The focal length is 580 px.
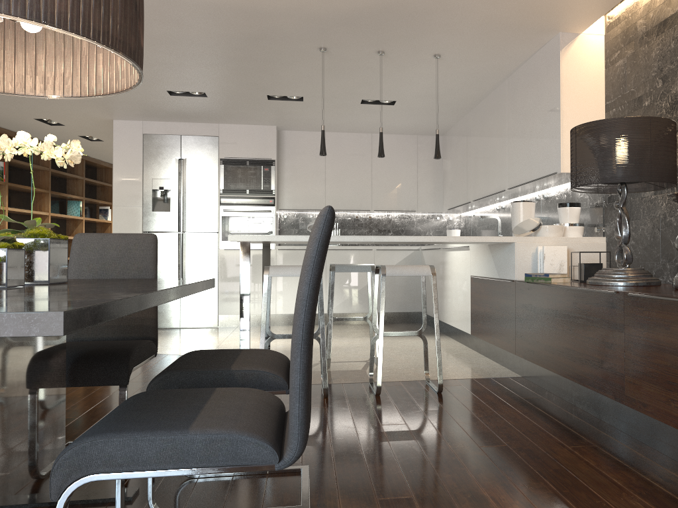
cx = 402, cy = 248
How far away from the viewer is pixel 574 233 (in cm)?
442

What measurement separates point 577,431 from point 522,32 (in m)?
2.86

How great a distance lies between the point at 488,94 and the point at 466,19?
189 centimetres

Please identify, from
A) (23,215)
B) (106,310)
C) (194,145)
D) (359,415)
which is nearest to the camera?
(106,310)

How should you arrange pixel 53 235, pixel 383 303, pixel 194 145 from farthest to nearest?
pixel 194 145 > pixel 383 303 > pixel 53 235

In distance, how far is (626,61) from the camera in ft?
13.2

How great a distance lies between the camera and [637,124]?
318 centimetres

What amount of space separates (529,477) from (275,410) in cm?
120

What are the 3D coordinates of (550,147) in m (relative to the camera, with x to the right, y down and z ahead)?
(1.12, -0.76, 4.42)

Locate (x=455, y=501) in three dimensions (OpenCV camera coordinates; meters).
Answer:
(0.18, 0.88, 2.02)

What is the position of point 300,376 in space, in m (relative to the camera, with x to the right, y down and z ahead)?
(-0.22, 0.27, 1.25)

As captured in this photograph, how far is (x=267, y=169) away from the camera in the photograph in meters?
7.24

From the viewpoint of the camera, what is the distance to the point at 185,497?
206 cm

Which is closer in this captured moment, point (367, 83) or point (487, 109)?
point (367, 83)

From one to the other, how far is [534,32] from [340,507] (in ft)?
11.7

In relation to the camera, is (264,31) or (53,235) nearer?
(53,235)

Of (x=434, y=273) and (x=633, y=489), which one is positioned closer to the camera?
(x=633, y=489)

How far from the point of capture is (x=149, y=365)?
181 inches

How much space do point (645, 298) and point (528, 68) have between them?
2.86m

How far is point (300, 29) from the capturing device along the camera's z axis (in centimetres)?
421

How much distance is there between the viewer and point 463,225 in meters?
8.08

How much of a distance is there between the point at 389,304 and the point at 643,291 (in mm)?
4906

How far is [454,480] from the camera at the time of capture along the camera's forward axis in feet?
7.25
